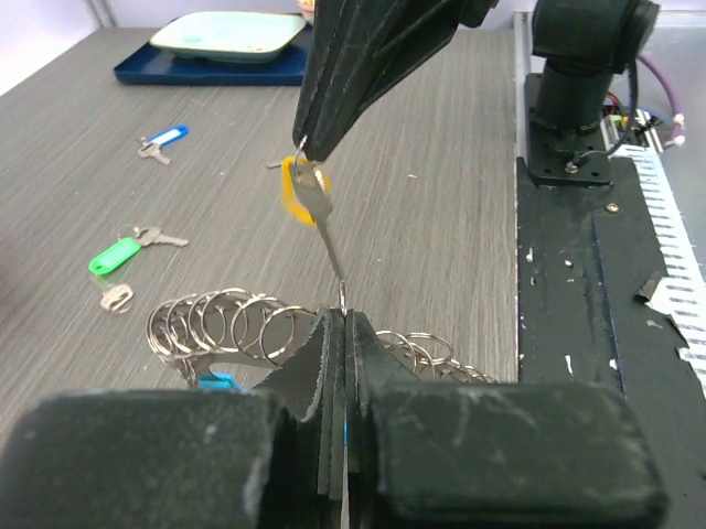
Of the point at (553, 341) and the point at (22, 119), the lower depth value goes to the point at (553, 341).
The depth of the point at (188, 291) is 34.5cm.
Of the point at (276, 377) and the point at (596, 119), the camera is closer to the point at (276, 377).
